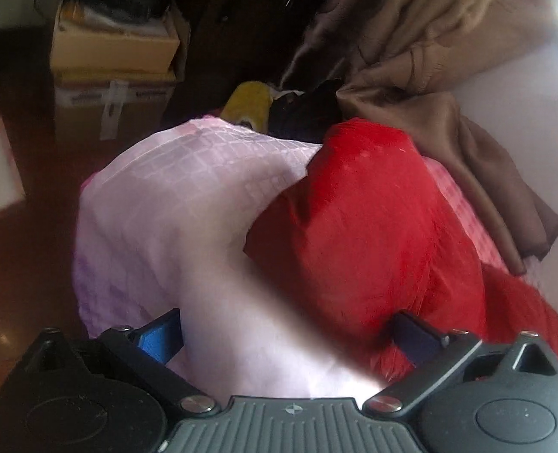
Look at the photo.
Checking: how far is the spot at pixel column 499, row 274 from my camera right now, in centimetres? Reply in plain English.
Measured from the camera, the spot at pixel column 499, row 274 is 24.2 cm away.
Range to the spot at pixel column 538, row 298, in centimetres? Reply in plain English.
The spot at pixel column 538, row 298 is at a depth of 23.5 cm.
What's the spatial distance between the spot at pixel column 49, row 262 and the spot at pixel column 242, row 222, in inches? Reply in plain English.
The actual distance between the spot at pixel column 49, row 262 and the spot at pixel column 242, row 222 is close to 21.9 in.
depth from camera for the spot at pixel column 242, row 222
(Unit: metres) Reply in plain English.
The spot at pixel column 242, row 222 sits 0.142 m from the camera.
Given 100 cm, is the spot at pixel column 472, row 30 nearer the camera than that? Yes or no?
Yes.
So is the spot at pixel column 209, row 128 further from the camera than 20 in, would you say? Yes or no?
No.
